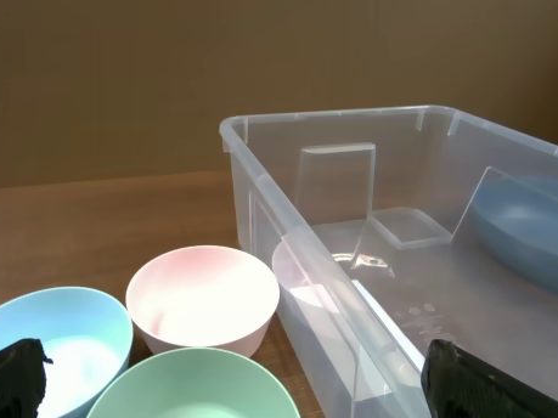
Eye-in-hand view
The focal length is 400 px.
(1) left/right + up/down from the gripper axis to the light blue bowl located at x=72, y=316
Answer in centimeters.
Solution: The alignment correction needed for the light blue bowl located at x=72, y=316 in the tool frame is 13.1 cm left and 13.4 cm down.
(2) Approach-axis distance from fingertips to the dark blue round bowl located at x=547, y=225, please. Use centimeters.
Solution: Roughly 24.4 cm ahead of the tips.
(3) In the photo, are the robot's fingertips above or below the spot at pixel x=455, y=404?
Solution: The robot's fingertips appear above the spot at pixel x=455, y=404 in the photo.
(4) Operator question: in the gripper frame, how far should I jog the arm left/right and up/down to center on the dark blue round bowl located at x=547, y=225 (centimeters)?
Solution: It's 27.9 cm right and 8.7 cm down in the gripper's frame.
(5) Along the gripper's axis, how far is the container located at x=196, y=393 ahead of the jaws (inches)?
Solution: I'd say 4.4 in.
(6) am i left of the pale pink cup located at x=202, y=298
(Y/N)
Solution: N
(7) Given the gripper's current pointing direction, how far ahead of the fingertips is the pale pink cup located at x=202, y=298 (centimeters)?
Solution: 21.9 cm along the approach axis.
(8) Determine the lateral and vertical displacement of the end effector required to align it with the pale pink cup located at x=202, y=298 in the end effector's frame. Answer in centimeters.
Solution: The in-plane displacement from the gripper axis to the pale pink cup located at x=202, y=298 amounts to 3.1 cm left and 14.8 cm down.
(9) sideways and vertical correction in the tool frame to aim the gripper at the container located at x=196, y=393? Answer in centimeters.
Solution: In gripper coordinates, pointing the fingers straight at the container located at x=196, y=393 calls for a shift of 2.7 cm left and 14.5 cm down.
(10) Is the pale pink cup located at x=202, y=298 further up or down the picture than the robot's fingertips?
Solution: The pale pink cup located at x=202, y=298 is further up in the picture.
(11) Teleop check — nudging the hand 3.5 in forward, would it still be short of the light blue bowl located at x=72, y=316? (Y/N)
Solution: Y
